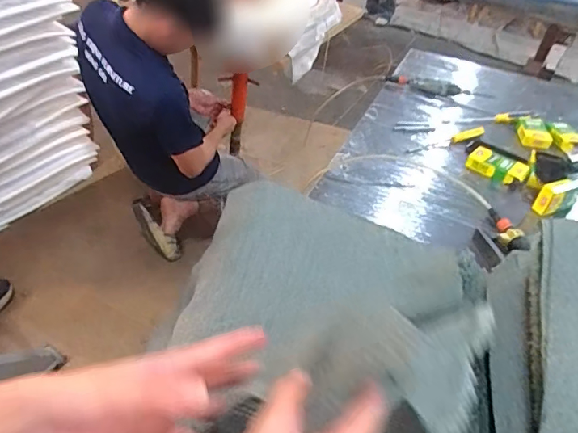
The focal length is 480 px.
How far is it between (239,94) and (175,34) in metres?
0.533

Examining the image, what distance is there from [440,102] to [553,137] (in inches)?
15.24

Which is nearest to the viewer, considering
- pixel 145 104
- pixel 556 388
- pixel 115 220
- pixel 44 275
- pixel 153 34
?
pixel 556 388

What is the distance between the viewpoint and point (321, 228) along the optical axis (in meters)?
0.813

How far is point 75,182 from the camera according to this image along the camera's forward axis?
2.060m

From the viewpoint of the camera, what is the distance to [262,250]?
2.291 feet

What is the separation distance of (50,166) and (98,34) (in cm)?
96.4

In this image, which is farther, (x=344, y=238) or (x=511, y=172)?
(x=511, y=172)

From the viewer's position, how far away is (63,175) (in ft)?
6.594

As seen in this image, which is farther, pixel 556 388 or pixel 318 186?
pixel 318 186

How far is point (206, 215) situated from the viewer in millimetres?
1641

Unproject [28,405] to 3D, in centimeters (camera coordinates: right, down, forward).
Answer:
(-18.6, 13.5, 33.4)

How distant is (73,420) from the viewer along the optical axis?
0.335m

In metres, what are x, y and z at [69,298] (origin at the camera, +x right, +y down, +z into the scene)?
(-0.695, 0.259, 1.487)

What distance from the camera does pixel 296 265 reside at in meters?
0.697

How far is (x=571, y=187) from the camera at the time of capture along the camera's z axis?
1283mm

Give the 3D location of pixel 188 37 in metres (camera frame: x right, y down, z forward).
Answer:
(-0.250, -0.445, 1.189)

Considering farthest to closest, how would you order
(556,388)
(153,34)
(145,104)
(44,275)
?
1. (44,275)
2. (145,104)
3. (153,34)
4. (556,388)

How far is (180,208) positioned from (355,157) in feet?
2.013

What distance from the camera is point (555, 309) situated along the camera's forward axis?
667 millimetres

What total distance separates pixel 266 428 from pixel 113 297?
1.305 meters

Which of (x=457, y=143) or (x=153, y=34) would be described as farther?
(x=457, y=143)

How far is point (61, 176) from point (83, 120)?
270 millimetres
